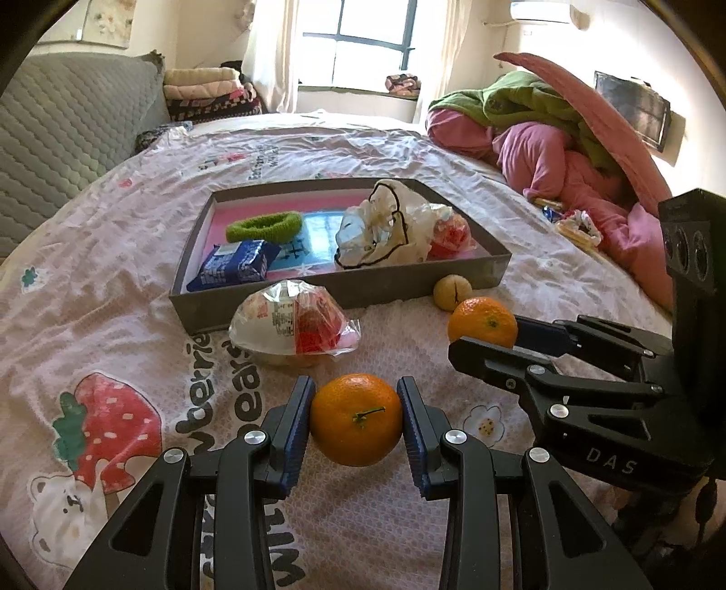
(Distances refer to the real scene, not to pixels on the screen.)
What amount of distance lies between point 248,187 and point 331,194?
0.118 m

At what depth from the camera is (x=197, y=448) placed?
0.124m

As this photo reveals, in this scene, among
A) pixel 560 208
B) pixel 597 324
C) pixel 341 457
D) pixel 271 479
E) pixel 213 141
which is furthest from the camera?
pixel 213 141

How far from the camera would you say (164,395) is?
0.135 m

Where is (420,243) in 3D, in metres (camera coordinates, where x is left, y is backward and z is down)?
(-0.052, -0.230, -0.057)

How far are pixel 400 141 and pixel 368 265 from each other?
75.4 centimetres

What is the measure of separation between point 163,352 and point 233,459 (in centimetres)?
14.4

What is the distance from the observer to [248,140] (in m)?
0.635

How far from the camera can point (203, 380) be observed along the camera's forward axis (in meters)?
0.150

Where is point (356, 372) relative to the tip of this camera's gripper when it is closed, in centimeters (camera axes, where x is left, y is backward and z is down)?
(0.1, -4.3, 0.3)

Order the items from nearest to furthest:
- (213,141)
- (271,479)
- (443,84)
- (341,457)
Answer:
(271,479) < (341,457) < (213,141) < (443,84)

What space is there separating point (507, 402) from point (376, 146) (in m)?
0.702

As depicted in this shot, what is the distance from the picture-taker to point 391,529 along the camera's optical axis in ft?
0.350

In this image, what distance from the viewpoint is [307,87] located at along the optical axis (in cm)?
205.3

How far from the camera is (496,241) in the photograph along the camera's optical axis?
263 millimetres

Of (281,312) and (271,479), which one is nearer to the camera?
(271,479)

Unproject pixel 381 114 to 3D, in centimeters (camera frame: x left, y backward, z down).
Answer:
(-24.0, -243.9, -209.2)

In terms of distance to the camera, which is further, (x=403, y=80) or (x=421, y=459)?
(x=403, y=80)

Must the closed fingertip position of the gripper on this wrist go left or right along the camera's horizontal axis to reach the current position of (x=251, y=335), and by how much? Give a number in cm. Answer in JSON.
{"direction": "left", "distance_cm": 5.8}

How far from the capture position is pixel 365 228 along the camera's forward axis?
0.830ft

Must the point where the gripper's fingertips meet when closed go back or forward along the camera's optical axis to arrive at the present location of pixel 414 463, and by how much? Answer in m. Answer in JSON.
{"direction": "back", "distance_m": 0.050}

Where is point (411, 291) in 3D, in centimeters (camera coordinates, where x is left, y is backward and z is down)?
(-4.3, -22.7, -1.6)

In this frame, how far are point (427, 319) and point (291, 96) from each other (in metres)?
2.686

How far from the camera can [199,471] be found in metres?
0.063

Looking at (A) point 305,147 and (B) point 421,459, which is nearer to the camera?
(B) point 421,459

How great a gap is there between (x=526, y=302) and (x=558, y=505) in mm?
239

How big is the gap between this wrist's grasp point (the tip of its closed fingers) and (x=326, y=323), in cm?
3.8
